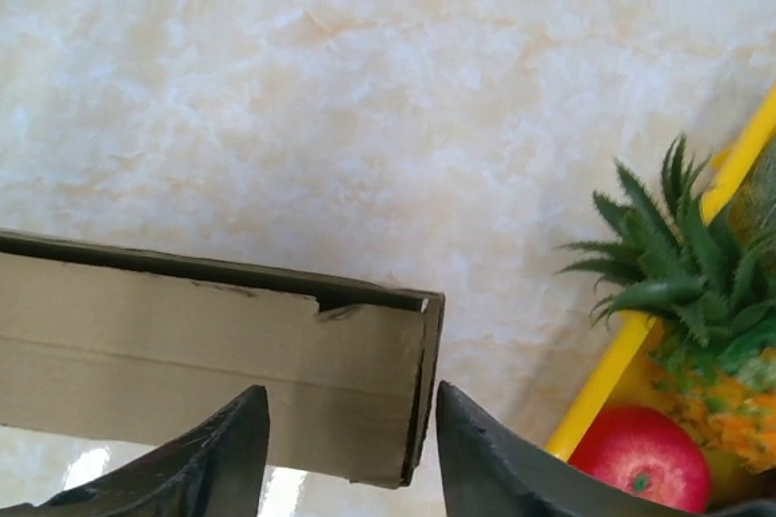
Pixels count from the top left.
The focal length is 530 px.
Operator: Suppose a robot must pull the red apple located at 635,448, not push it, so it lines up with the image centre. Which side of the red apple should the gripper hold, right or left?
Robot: Left
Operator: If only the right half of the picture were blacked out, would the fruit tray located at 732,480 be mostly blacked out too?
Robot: Yes
